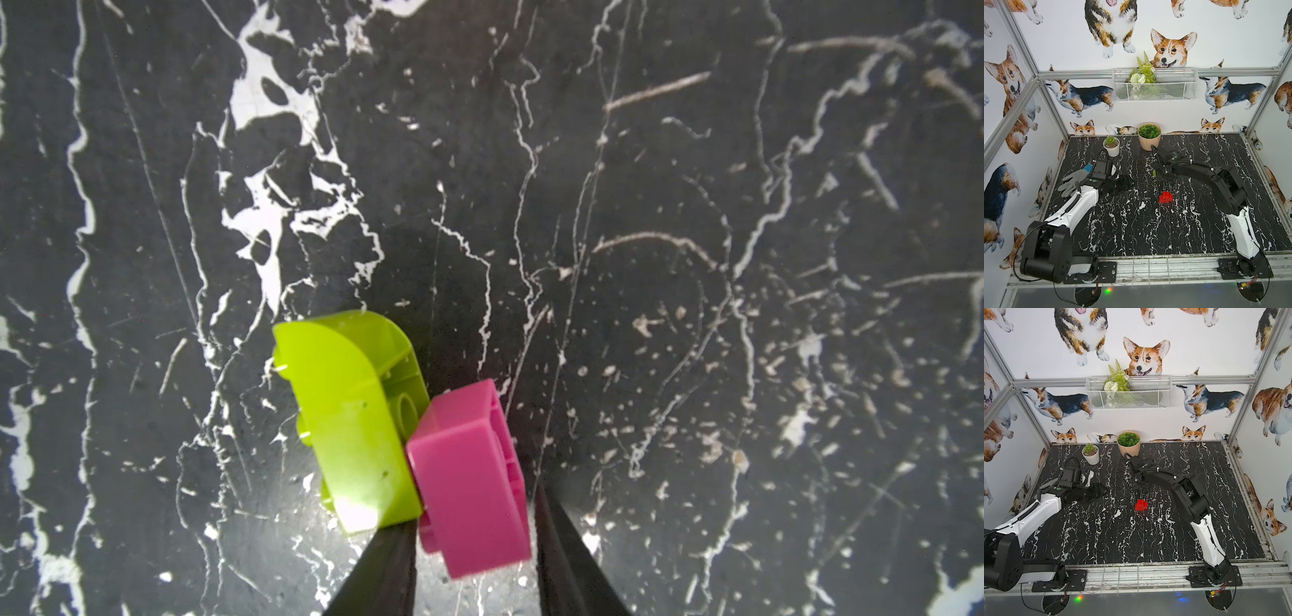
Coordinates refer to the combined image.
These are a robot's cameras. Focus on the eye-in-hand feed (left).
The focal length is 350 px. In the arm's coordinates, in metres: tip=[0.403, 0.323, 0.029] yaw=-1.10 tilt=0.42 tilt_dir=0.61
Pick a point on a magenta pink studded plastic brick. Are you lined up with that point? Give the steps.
Magenta pink studded plastic brick: pixel (462, 458)
Going straight down, the gripper lands at: (481, 509)
Offset right in the image ≈ -0.003 m
Offset up in the image ≈ 0.024 m
Image right, in the arm's axes = (cos(yaw), sin(yaw)) = (cos(-1.10), sin(-1.10)) = (0.454, -0.891)
Image up, in the arm's axes = (-sin(yaw), cos(yaw)) = (0.891, 0.454)
Move = offset right · image right + offset up · image up = -0.003 · (0.454, -0.891) + 0.024 · (0.891, 0.454) = (0.020, 0.014) m
New position = tip + move = (0.403, 0.323) + (0.020, 0.014) = (0.423, 0.337) m
Distance to move = √(0.020² + 0.014²) = 0.024 m
Lined up (within 0.02 m)? 0.024 ≥ 0.02, so no
